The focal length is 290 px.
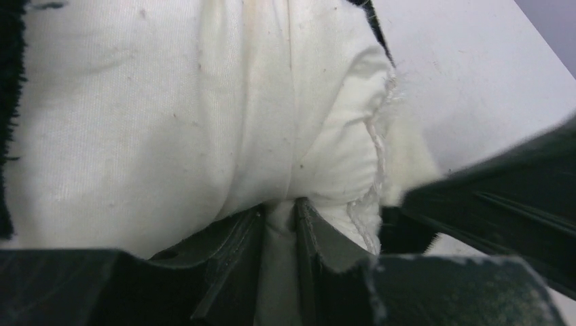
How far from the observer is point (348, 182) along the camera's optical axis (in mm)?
138

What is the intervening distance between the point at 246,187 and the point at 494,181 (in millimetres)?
103

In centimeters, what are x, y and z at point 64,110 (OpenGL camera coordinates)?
(-6.1, 1.6, -7.9)

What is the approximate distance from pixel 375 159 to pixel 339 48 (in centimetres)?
5.5

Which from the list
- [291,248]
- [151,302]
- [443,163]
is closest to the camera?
[151,302]

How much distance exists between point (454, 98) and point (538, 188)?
0.27m

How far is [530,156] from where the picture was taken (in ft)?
0.36

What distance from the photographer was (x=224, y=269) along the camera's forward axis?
7.2cm

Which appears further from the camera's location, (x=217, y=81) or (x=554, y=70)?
(x=554, y=70)

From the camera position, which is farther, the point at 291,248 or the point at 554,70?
the point at 554,70

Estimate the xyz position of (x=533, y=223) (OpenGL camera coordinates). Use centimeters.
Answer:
(10.2, -2.3, -11.2)

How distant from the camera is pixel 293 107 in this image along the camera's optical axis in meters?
0.12

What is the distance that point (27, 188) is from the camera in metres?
0.07

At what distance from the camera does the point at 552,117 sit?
0.38 meters

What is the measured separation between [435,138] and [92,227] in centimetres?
31.7

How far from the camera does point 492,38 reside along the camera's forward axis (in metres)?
0.40

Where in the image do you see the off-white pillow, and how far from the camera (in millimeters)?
(170, 122), 91 millimeters

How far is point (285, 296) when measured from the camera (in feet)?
0.42
